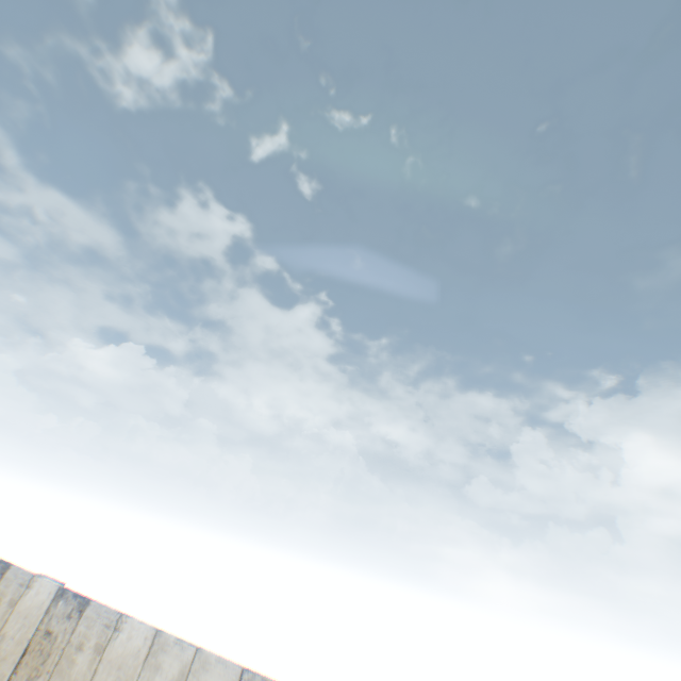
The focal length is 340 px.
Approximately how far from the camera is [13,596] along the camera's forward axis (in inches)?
375

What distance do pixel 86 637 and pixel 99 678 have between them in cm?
103

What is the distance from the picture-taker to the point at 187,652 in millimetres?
7355

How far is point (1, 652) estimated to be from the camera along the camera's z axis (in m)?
8.67

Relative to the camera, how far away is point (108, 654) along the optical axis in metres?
7.84

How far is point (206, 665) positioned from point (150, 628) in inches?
70.7

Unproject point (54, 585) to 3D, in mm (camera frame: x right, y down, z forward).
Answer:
(-7814, 6708, 9312)

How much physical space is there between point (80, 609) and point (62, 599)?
2.57ft

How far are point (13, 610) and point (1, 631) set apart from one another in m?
0.45

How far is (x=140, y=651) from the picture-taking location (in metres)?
7.66

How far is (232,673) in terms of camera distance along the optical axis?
271 inches

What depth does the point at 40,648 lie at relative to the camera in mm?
8414

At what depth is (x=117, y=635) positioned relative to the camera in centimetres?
802

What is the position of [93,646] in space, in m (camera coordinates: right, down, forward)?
(-5.85, 7.24, 8.05)

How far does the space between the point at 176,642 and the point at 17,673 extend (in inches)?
175

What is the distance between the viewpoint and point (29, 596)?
937cm

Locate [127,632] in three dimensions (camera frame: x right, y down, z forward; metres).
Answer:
(-5.01, 6.86, 8.00)

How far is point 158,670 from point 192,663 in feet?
2.76
